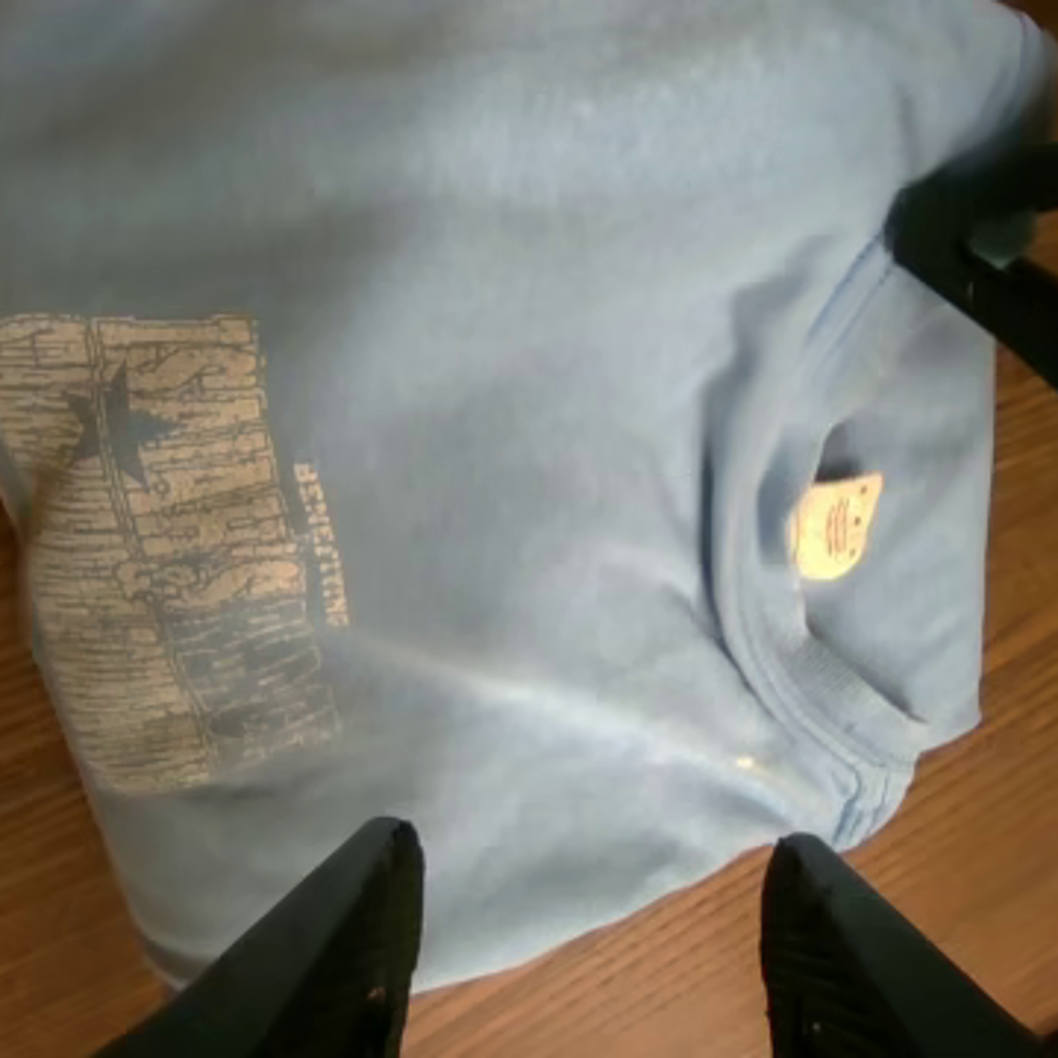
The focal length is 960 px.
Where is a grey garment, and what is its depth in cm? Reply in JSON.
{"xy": [451, 321], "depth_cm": 16.7}
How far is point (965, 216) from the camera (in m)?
0.188
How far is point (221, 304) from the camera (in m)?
0.152
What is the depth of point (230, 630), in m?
0.170
